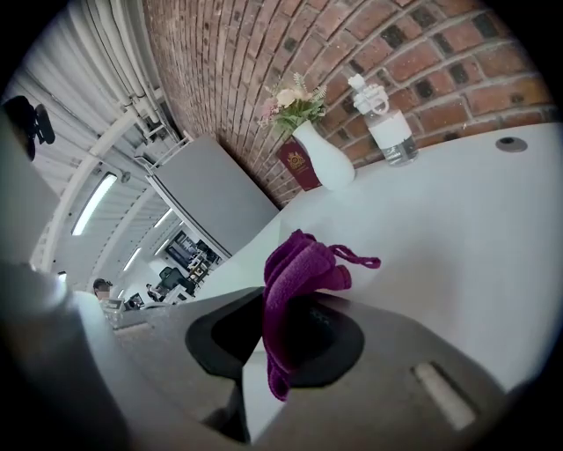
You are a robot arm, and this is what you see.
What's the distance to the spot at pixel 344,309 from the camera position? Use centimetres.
6.2
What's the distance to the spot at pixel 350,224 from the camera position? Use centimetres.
22.3
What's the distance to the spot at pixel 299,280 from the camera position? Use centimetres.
8.2
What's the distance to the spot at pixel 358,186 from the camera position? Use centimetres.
29.7
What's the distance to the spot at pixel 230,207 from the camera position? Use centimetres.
91.2
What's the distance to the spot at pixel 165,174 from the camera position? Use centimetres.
73.8
